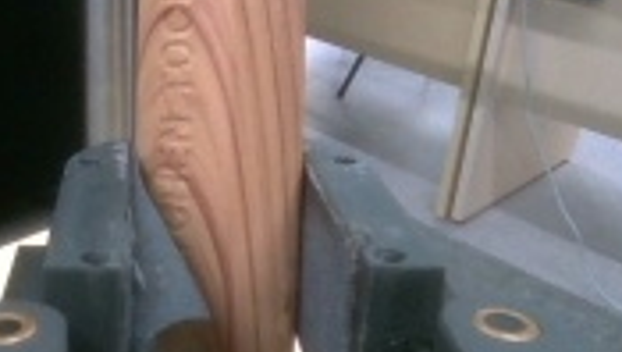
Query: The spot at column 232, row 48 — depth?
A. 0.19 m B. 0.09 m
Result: B
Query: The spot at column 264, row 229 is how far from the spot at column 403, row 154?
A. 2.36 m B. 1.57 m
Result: A
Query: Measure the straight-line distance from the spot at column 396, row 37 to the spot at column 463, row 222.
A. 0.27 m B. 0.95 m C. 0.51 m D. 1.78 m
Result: C
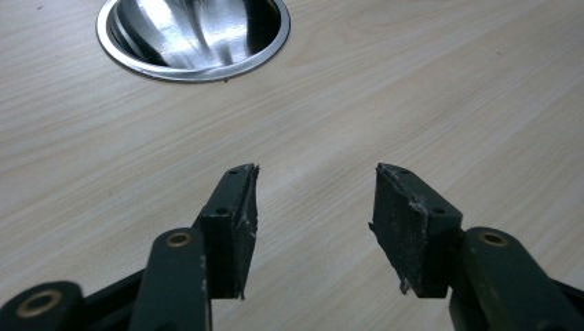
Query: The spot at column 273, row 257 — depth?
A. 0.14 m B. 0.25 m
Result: A
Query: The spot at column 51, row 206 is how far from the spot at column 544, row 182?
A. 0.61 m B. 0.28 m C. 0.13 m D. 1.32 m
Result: B
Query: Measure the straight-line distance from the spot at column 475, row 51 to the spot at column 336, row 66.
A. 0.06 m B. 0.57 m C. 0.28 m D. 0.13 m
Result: D
